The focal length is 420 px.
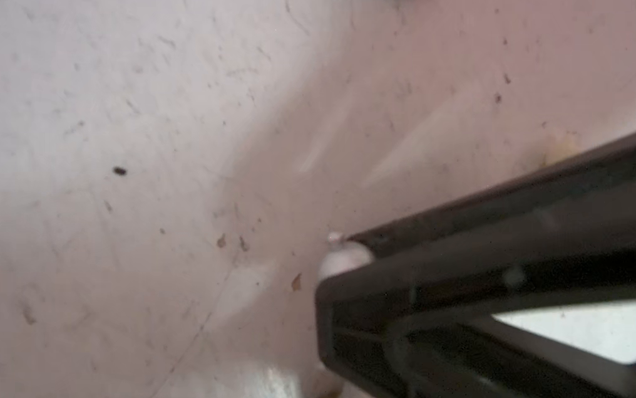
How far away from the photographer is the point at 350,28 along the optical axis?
100mm

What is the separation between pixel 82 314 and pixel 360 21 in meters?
0.084

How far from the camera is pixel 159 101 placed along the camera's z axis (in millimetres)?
84

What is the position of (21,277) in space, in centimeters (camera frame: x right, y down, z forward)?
(-5.5, 1.4, 7.6)

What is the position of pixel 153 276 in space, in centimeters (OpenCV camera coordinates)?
(-3.4, 1.5, 8.5)

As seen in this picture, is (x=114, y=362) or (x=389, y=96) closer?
(x=114, y=362)

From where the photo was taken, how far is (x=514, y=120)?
0.123 m

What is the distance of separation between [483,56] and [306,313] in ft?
0.263

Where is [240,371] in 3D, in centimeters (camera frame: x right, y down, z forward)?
(-1.8, 3.7, 9.4)

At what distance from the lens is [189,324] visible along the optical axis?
0.292 feet

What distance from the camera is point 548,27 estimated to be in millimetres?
127

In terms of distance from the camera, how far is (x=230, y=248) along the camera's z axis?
9.1cm

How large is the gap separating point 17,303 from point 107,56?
0.151 feet

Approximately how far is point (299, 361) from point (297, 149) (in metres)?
0.047

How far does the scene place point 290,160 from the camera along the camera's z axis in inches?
3.77

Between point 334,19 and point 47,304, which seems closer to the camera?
point 47,304

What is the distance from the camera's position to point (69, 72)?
0.253 ft

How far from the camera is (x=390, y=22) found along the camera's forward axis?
0.105m

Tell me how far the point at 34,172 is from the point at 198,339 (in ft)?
0.144

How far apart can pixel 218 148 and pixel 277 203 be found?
17mm

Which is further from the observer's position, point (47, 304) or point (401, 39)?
point (401, 39)
